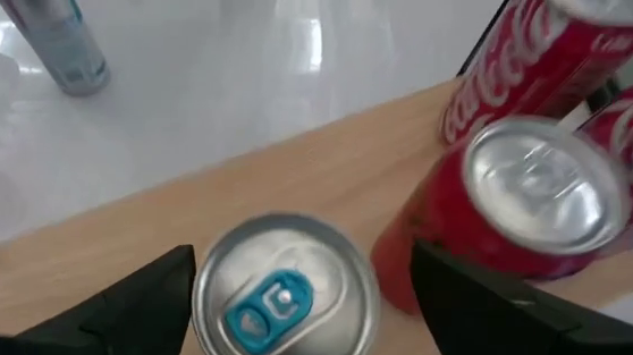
**Question:** If this photo were rotated 180 degrees, which would then sit nearer the top edge, the blue-topped can seen at (286,295) or the blue-tabbed silver can seen at (47,18)?
**Answer:** the blue-topped can

**Question:** Which would survive longer if the image were gradually cropped from the right: the blue-tabbed silver can seen at (47,18) or the blue-topped can seen at (286,295)?
**Answer:** the blue-tabbed silver can

**Question:** From the viewpoint of someone facing the lens, which side is the blue-tabbed silver can seen at (47,18) on when compared to the blue-topped can seen at (286,295), left or right?
**Answer:** right

**Question:** In top-left-origin pixel coordinates, is the y of the blue-topped can seen at (286,295) minus the y of the blue-tabbed silver can seen at (47,18) positive or negative?
**Answer:** positive

